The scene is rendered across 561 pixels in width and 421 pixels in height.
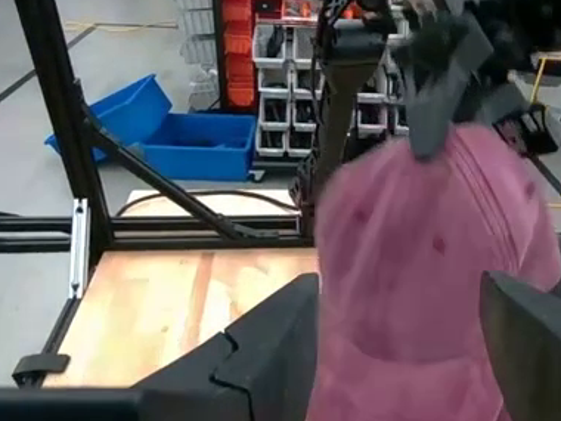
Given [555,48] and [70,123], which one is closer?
[555,48]

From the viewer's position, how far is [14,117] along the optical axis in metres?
3.273

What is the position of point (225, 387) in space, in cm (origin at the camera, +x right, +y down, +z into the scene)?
(-0.6, 2.1, 5.9)

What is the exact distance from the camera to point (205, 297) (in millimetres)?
766

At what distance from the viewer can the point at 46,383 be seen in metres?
0.650

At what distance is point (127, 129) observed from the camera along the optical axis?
246.5 cm

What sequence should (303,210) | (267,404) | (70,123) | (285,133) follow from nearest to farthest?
(267,404)
(70,123)
(303,210)
(285,133)

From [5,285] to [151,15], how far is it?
3.638m

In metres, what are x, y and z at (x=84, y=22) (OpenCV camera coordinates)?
(-1.807, -1.763, 4.749)

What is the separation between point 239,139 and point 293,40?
0.692 m

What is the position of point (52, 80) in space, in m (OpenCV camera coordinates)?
(-0.304, -0.176, 0.691)

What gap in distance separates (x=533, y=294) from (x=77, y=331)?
73.6cm

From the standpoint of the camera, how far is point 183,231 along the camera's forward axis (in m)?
0.886

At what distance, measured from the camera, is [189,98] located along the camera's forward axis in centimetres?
326.7

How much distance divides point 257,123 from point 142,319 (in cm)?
189.3

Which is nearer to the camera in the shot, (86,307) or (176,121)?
(86,307)

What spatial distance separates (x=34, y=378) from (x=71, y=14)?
16.428 ft

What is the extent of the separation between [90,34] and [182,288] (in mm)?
4436

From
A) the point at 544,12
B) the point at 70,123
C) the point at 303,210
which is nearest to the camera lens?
the point at 544,12

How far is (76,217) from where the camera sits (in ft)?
2.613

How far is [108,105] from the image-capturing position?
2.661 m

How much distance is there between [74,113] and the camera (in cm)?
71.8

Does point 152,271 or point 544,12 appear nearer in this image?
point 544,12
